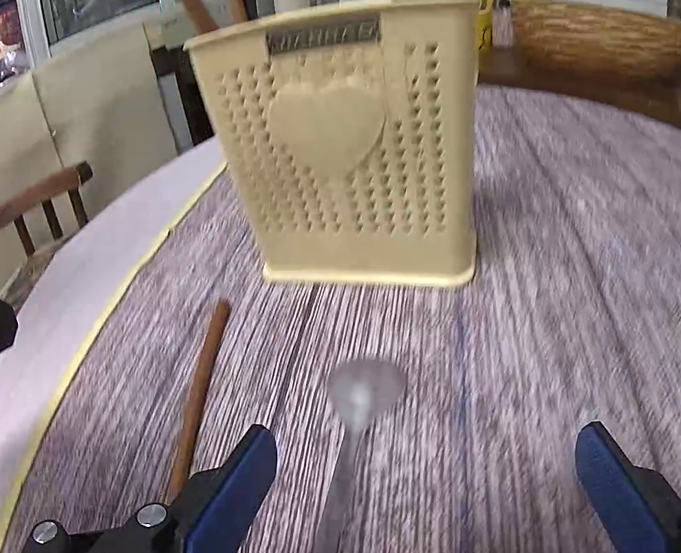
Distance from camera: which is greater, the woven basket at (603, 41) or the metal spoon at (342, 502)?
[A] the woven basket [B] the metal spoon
A
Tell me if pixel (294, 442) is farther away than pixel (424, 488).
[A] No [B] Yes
B
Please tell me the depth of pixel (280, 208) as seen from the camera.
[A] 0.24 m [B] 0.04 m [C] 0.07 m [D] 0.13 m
A
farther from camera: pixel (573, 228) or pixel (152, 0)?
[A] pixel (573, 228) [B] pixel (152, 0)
B
